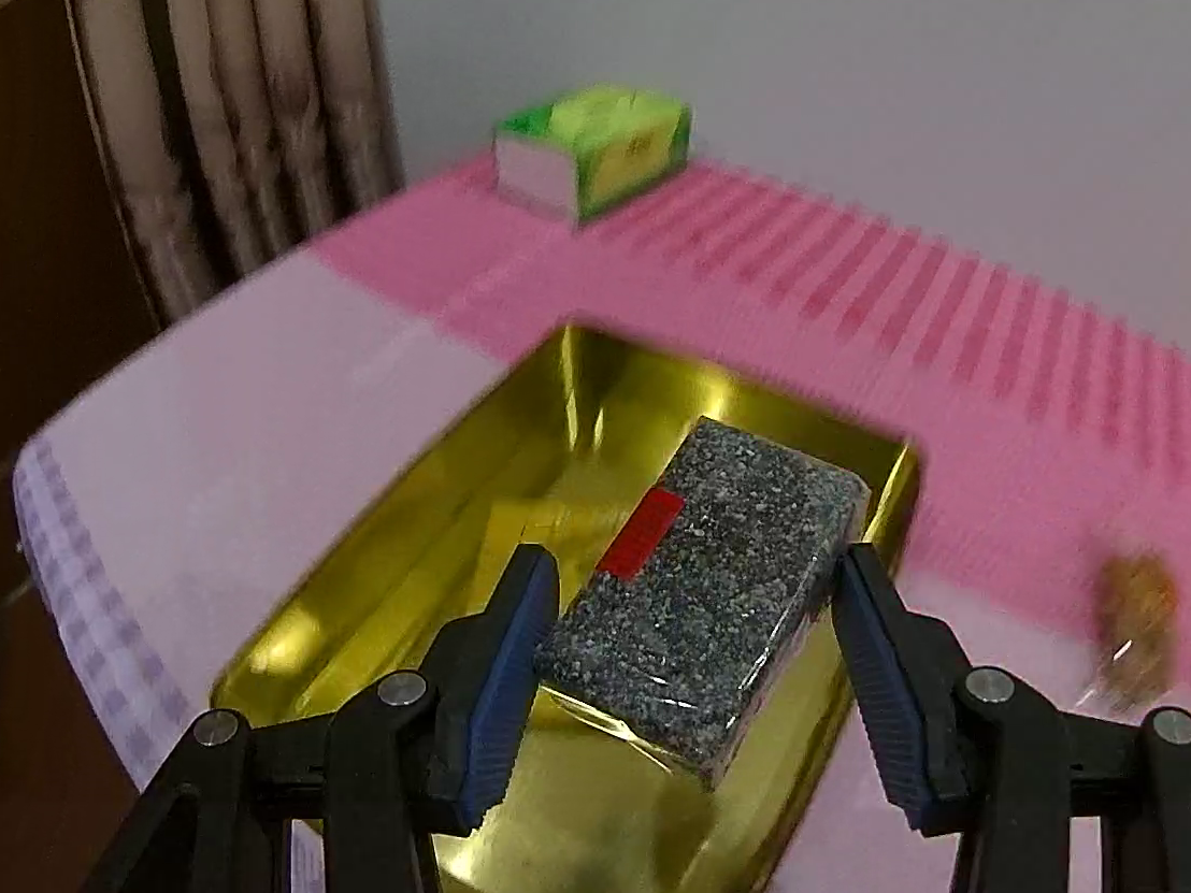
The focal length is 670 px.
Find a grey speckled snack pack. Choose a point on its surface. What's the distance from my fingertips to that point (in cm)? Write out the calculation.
Where the fingertips would meet: pixel (699, 572), depth ≈ 12.9 cm
Grey speckled snack pack: pixel (712, 582), depth ≈ 10.6 cm
Forward = object depth - fingertip depth = 10.6 - 12.9 = -2.3 cm
Right of the fingertips ≈ 0.2 cm
Down from the fingertips ≈ -0.5 cm
Straight-line distance = √(forward² + right² + down²) = √((-2.3)² + 0.2² + (-0.5)²) = 2.4 cm
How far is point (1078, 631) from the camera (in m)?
0.250
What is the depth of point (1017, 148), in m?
0.421
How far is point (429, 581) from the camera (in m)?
0.252
